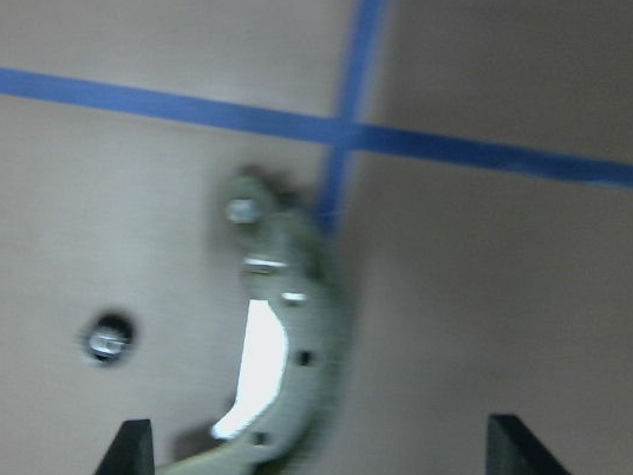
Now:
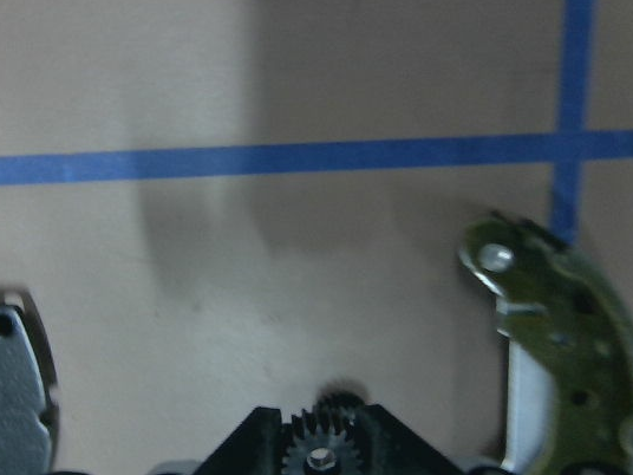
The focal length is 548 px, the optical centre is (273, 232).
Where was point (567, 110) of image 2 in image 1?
[343, 102]
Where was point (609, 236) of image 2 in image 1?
[370, 227]
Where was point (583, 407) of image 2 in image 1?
[305, 367]
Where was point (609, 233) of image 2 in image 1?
[370, 224]
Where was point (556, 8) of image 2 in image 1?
[344, 10]
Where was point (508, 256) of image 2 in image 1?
[253, 209]
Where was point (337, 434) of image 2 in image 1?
on the gripper
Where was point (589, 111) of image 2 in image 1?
[363, 108]
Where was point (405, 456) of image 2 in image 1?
on the gripper
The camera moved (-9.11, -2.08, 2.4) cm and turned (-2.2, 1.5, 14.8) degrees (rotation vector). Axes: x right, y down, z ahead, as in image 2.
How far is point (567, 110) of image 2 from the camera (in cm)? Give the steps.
In image 1: (343, 102)
Lens distortion: small
Without the rotation = (343, 102) rotated by (2.2, -1.5, -14.8) degrees = (291, 68)
Parallax in x = 291 - 567 = -276 px
Pixels from centre = 291 - 273 = 18 px
Depth = (focal length × move right - pixels from centre × move ahead) / parallax = (548 × (-9.11) - 18 × 2.4) / (-276) = (-4992.28 - 43.2) / (-276) = -5035.48 / (-276) = 18.2 cm
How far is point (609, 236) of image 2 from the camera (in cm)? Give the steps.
In image 1: (370, 227)
Lens distortion: small
Without the rotation = (370, 227) rotated by (2.2, -1.5, -14.8) degrees = (348, 184)
Parallax in x = 348 - 609 = -261 px
Pixels from centre = 348 - 273 = 75 px
Depth = (focal length × move right - pixels from centre × move ahead) / parallax = (548 × (-9.11) - 75 × 2.4) / (-261) = (-4992.28 - 180) / (-261) = -5172.28 / (-261) = 19.8 cm
